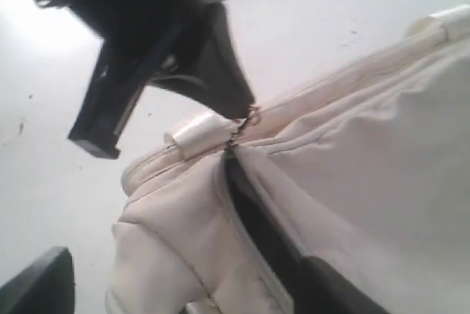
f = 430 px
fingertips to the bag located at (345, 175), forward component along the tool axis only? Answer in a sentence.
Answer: The along-axis distance from the fingertips to the bag located at (345, 175) works out to 189 millimeters.
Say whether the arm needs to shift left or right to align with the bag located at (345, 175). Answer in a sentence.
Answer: To grasp the bag located at (345, 175), the jaws have to slide right.
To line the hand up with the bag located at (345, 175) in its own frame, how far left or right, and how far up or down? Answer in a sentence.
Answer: Aligning the claw with the bag located at (345, 175) in the tool frame takes 116 millimeters to the right and 41 millimeters down.
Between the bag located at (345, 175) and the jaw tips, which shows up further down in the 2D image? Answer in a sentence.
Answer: The jaw tips are further down in the 2D image.
